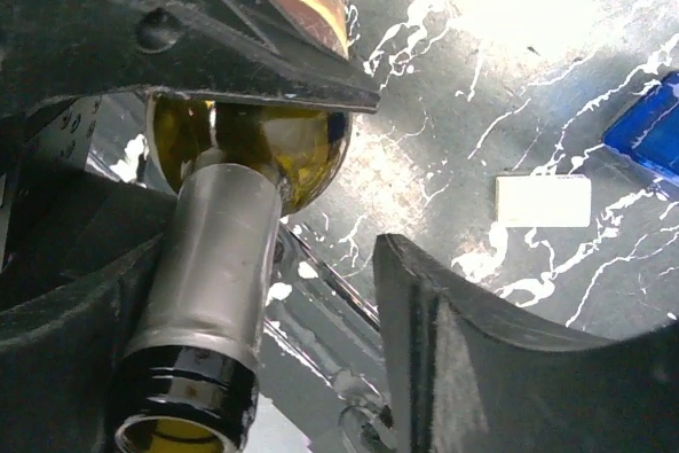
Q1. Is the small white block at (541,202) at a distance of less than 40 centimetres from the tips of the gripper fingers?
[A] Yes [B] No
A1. A

